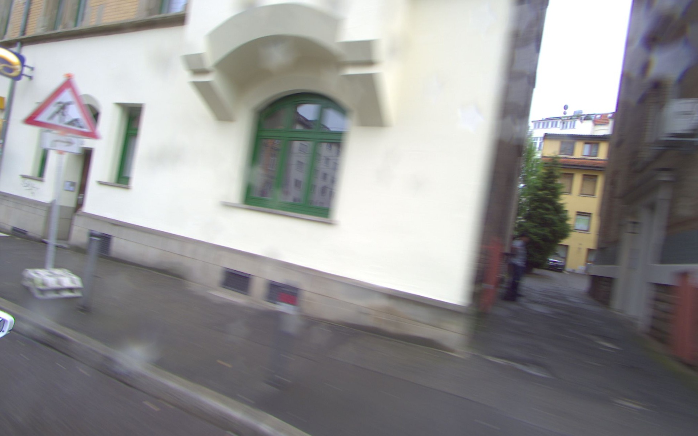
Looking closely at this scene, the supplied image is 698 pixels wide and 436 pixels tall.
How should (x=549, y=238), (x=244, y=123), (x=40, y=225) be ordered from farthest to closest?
(x=549, y=238) → (x=40, y=225) → (x=244, y=123)

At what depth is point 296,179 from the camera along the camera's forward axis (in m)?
6.64

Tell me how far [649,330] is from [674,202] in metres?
2.46

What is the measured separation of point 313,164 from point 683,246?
21.3ft

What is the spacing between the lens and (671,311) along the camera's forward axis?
6.20m

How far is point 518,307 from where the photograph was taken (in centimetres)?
813

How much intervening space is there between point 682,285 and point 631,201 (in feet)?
15.5

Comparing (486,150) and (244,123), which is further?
(244,123)

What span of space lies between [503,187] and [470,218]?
13.2 feet

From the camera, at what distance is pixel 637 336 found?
6.92m

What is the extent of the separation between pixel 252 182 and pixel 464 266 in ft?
13.2

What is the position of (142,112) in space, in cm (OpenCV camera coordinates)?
(-434, -231, 749)

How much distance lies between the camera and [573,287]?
16.8 m

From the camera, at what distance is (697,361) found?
195 inches

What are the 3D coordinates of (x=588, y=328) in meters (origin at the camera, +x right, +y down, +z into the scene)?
(4.62, 1.90, 6.98)

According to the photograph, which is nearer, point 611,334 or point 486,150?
point 486,150

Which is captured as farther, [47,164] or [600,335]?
[47,164]

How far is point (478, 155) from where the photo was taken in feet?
14.9

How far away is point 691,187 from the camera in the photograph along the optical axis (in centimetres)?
626

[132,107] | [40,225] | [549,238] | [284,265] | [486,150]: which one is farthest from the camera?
[549,238]

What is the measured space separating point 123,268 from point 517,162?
35.6 feet

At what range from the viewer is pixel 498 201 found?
7156 mm

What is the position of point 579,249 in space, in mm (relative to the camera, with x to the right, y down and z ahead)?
(18756, 1748, 29370)
